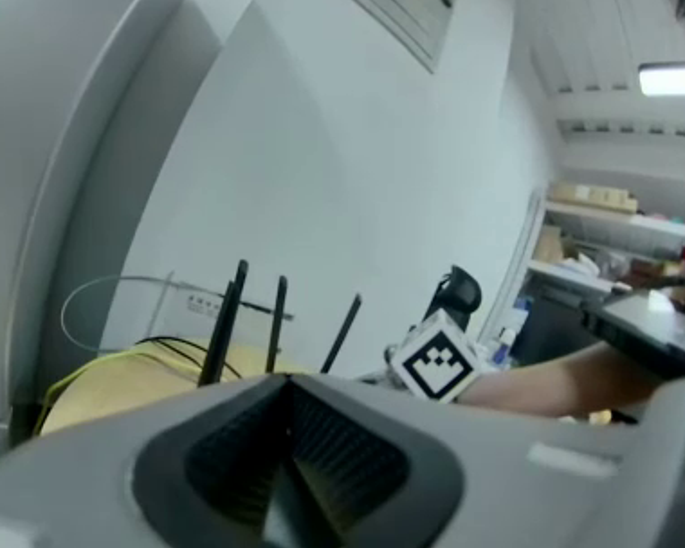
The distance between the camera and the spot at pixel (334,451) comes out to 8 cm.
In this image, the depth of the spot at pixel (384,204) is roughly 69 cm.
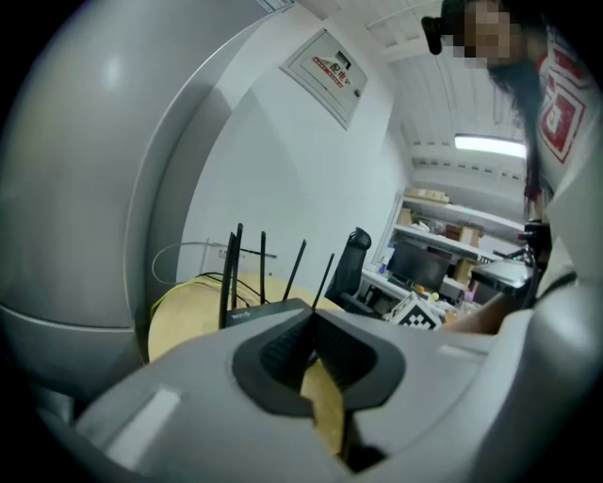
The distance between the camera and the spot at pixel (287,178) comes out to 56 cm.
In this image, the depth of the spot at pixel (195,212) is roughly 41 cm.
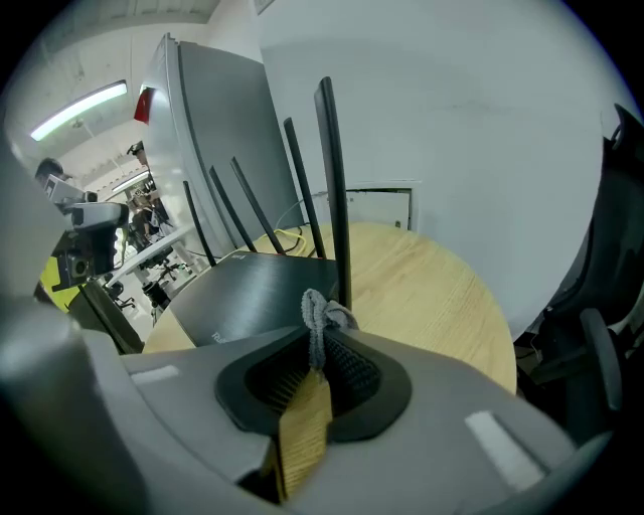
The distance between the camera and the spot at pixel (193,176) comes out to 32 cm.
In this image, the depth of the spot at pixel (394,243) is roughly 27 cm.
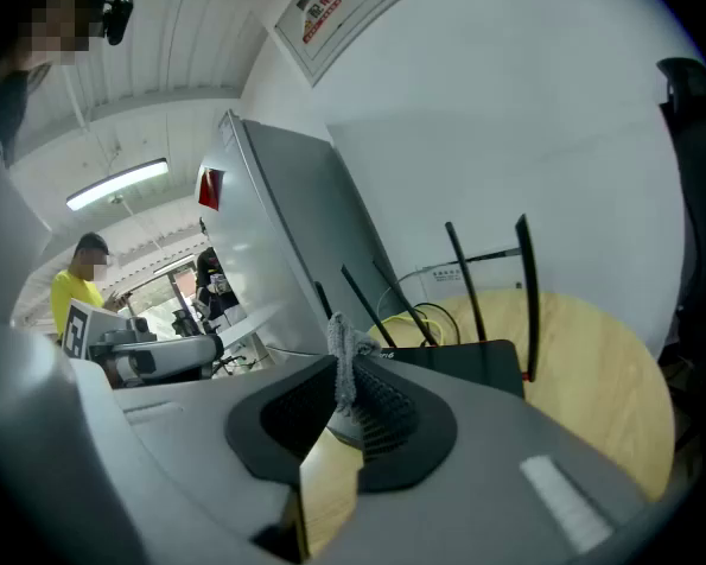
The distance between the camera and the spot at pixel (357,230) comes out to 75 cm.
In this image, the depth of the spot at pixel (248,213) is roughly 44 cm.
